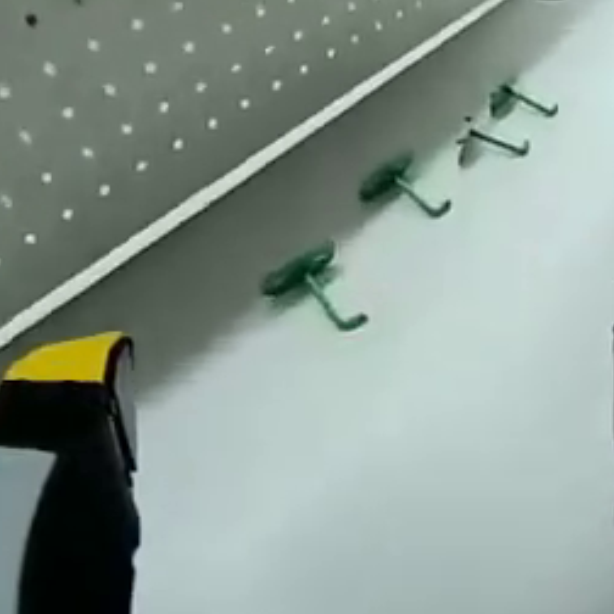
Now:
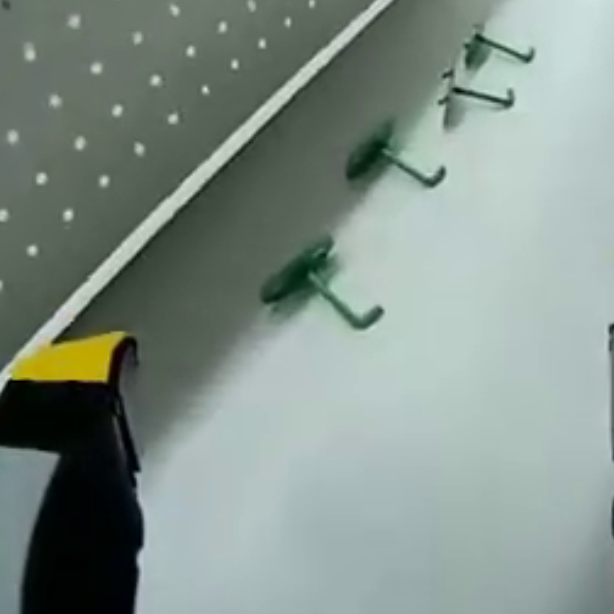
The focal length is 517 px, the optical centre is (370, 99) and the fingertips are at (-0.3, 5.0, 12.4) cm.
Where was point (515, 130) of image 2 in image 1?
[528, 175]
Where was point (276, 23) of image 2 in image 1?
[319, 53]
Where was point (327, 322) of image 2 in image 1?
[317, 322]
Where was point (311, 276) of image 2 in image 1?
[309, 278]
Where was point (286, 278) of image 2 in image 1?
[285, 276]
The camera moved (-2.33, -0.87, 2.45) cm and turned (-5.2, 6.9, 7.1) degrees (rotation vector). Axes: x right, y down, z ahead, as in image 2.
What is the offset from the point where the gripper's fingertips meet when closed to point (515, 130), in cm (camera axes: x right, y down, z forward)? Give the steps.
Match in image 1: (528, 175)
Lens distortion: small
Corrected for the turn = (528, 175) rotated by (5.2, -6.9, -7.1) degrees = (466, 111)
Shift in x = 466 - 515 = -49 px
Pixels from centre = 466 - 370 = 96 px
Depth = (focal length * move right - pixels from centre * move ahead) / shift = (517 * (-2.33) - 96 * 2.45) / (-49) = (-1204.61 - 235.2) / (-49) = -1439.81 / (-49) = 29.4 cm
Right of the camera ≈ 8.5 cm
Down from the camera ≈ 1.8 cm
Offset = (right, down, depth) - fingertips = (8.5, 1.8, 29.4) - (-0.3, 5.0, 12.4) = (8.8, -3.2, 17.0) cm
Is that point where the fingertips would close? no
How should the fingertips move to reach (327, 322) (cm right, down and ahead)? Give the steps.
Match in image 1: (317, 322)
Lens distortion: large, but it has little effect on this depth
Corrected for the turn = (317, 322) rotated by (5.2, -6.9, -7.1) degrees = (281, 280)
Shift in x = 281 - 327 = -46 px
Pixels from centre = 281 - 370 = -89 px
Depth = (focal length * move right - pixels from centre * move ahead) / shift = (517 * (-2.33) - (-89) * 2.45) / (-46) = (-1204.61 - (-218.05)) / (-46) = -986.56 / (-46) = 21.4 cm
Right of the camera ≈ -1.9 cm
Down from the camera ≈ 9.9 cm
Offset = (right, down, depth) - fingertips = (-1.9, 9.9, 21.4) - (-0.3, 5.0, 12.4) = (-1.6, 4.9, 9.0) cm
Is that point where the fingertips would close? no
